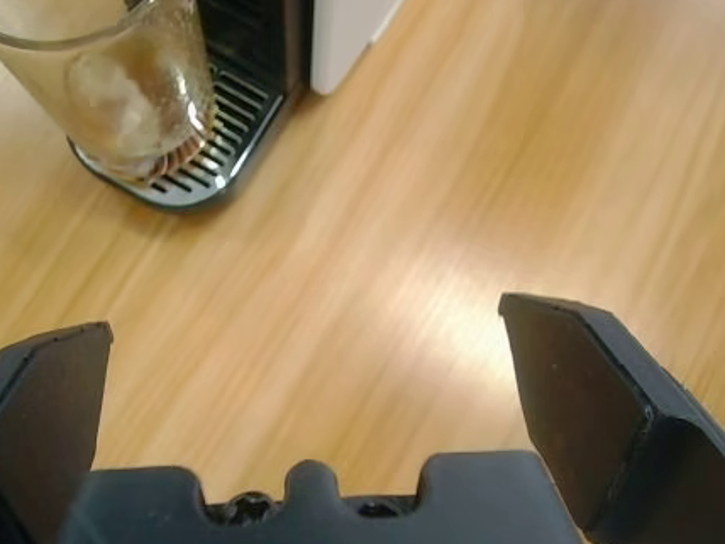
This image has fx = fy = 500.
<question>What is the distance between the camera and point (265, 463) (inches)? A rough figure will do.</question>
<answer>The depth is 8 inches.</answer>
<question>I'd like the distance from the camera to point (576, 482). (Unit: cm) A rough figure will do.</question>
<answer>About 9 centimetres.</answer>
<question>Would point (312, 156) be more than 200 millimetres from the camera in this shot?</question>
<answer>Yes</answer>
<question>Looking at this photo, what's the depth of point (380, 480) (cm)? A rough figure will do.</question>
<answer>That's 22 centimetres.</answer>
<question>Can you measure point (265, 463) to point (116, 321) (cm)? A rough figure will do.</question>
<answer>Somewhere around 10 centimetres.</answer>
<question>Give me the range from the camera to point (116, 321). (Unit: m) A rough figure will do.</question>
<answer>Approximately 0.23 metres.</answer>
